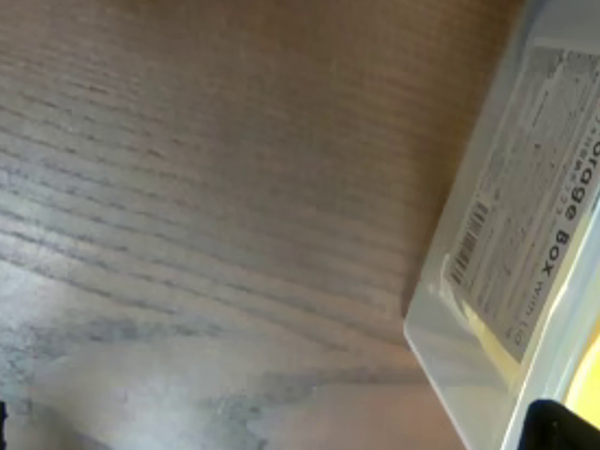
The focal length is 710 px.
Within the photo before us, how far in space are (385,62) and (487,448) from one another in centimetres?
12.3

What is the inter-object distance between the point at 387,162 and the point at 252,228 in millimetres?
52

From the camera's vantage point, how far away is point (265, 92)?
230 millimetres

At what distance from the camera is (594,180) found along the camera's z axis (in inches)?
6.56

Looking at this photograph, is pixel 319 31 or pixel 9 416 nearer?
pixel 319 31

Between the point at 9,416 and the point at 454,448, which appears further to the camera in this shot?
the point at 454,448

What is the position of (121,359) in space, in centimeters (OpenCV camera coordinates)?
(-6.4, 4.7, 25.0)

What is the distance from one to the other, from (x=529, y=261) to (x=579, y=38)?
6.4 cm

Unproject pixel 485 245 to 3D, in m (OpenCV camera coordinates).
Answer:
(0.055, 0.006, 0.215)

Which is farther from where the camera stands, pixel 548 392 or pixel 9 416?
pixel 9 416

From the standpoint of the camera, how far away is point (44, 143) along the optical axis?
0.219 m

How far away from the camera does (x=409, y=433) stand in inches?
11.32

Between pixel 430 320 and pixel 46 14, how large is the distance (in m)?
0.157

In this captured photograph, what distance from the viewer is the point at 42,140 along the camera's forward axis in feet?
0.718

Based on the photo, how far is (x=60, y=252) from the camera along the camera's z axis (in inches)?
9.14

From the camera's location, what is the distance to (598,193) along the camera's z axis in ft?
0.532

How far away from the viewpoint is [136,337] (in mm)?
248

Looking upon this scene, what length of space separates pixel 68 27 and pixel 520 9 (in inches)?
5.84

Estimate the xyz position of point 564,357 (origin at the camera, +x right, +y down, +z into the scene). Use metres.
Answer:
(0.060, 0.030, 0.169)

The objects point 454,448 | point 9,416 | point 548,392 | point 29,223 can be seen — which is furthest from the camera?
point 454,448

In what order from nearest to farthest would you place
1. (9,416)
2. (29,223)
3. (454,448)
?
(29,223)
(9,416)
(454,448)

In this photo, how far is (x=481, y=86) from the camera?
0.246m

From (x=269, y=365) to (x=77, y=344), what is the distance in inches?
2.74
